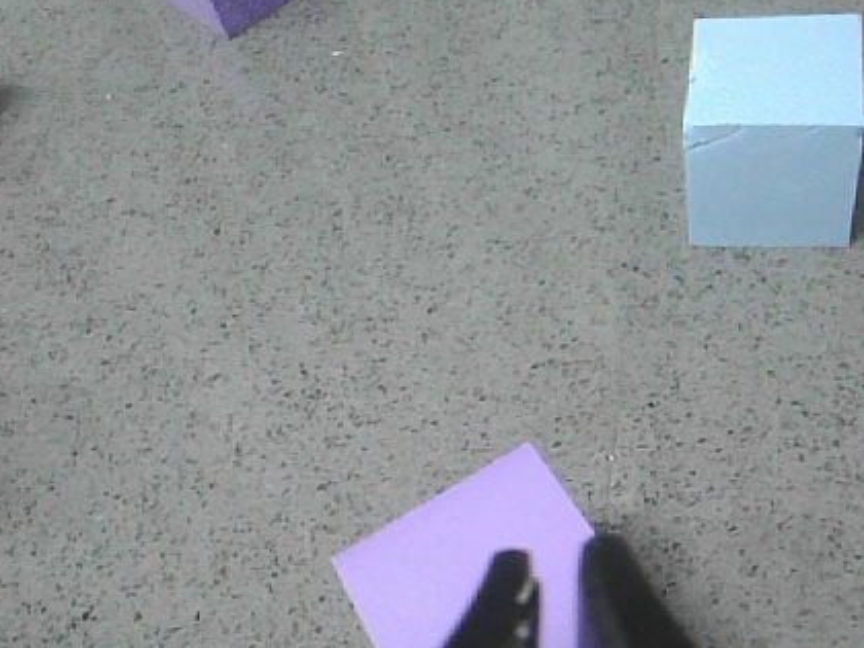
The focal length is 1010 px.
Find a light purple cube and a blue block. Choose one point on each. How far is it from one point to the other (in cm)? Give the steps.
Light purple cube: pixel (412, 574), depth ≈ 25.8 cm
Blue block: pixel (774, 101), depth ≈ 34.7 cm
Difference across the image ≈ 18.0 cm
Depth difference = 34.7 - 25.8 = 8.9 cm
Distance = sqrt(difference across the image^2 + depth difference^2) = sqrt(18.0^2 + 8.9^2) = 20.1 cm
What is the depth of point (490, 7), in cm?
50.1
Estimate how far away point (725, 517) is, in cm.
32.2
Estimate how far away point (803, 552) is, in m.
0.311
